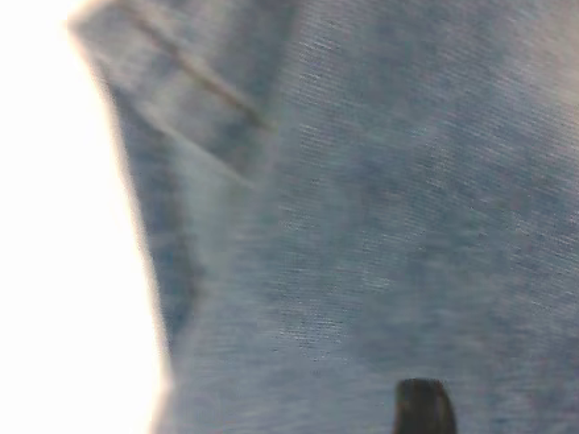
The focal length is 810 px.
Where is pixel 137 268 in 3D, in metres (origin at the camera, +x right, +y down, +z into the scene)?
(-0.045, 0.016, 0.245)

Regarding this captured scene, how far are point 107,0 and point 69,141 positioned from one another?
0.042m

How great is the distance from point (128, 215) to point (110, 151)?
0.019 meters

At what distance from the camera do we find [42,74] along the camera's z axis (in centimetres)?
23.6

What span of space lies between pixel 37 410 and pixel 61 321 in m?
0.034

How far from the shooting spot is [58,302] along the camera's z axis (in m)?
0.255

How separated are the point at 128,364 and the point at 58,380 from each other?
0.026m

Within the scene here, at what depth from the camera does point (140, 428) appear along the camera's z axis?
259 millimetres

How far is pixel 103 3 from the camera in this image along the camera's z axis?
0.741 feet

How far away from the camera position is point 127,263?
0.806 ft

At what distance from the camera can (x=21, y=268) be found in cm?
25.5

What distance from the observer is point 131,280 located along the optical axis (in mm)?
247

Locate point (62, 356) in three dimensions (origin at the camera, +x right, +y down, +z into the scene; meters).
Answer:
(-0.072, 0.045, 0.260)

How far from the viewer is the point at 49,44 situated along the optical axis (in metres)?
0.233

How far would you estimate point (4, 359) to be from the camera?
0.265 meters

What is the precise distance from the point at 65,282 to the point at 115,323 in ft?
0.065

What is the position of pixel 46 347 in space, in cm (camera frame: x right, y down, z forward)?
(-7.7, 4.2, 26.0)
